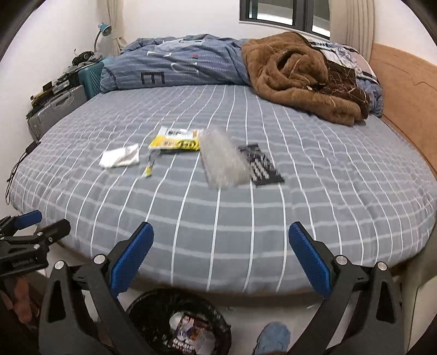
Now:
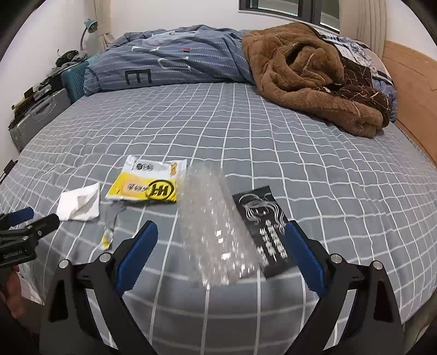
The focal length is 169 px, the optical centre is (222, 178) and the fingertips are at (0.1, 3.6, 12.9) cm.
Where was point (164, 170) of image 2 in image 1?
[188, 135]
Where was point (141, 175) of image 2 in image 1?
[172, 137]
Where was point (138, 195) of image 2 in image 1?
[172, 146]
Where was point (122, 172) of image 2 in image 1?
[158, 135]
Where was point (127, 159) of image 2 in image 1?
[160, 129]
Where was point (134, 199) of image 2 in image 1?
[169, 148]
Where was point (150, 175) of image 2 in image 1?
[178, 137]
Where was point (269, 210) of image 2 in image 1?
[258, 155]
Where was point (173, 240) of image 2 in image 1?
[196, 168]
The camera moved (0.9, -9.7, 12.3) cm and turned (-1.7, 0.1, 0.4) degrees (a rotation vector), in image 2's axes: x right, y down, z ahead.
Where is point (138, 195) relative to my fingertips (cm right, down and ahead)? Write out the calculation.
In image 1: (172, 146)
Lens distortion: too large to triangulate
Depth: about 20.8 cm
Right of the camera: about -11.4 cm
Down from the camera: about 2.4 cm
Offset = (right, down, depth) - fingertips = (-11.4, 2.4, 20.8) - (0.1, 3.6, 12.9) = (-11.5, -1.2, 7.9) cm
Between the fingers? no
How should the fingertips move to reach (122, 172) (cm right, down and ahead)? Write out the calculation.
In image 1: (158, 135)
Lens distortion: too large to triangulate
Depth: about 23.2 cm
Right of the camera: about -15.7 cm
Down from the camera: about -0.9 cm
Offset = (right, down, depth) - fingertips = (-15.7, -0.9, 23.2) - (0.1, 3.6, 12.9) = (-15.8, -4.5, 10.3) cm
Between the fingers? no
